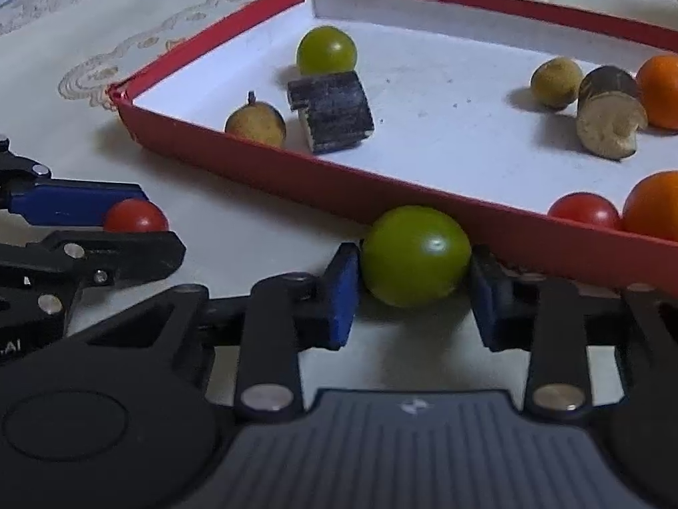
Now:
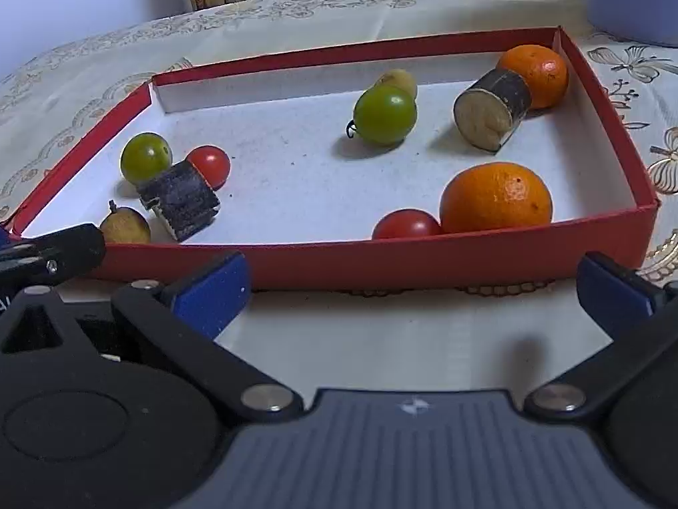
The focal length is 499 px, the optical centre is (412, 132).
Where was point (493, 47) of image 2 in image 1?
[673, 48]
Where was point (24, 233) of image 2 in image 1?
[137, 101]
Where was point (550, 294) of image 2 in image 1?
out of view
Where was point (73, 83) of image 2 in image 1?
out of view
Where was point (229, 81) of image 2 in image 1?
[396, 2]
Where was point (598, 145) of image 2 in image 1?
out of view
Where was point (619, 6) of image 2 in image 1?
out of view
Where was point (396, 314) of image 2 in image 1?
hidden
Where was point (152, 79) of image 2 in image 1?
out of view
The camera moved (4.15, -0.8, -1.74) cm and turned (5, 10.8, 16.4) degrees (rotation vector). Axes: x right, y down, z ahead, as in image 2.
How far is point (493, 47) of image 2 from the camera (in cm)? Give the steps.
Match in image 1: (673, 48)
Lens distortion: too large to triangulate
Estimated depth ≈ 33.6 cm
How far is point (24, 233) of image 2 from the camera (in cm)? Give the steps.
Match in image 1: (137, 101)
Lens distortion: too large to triangulate
Estimated depth ≈ 22.0 cm
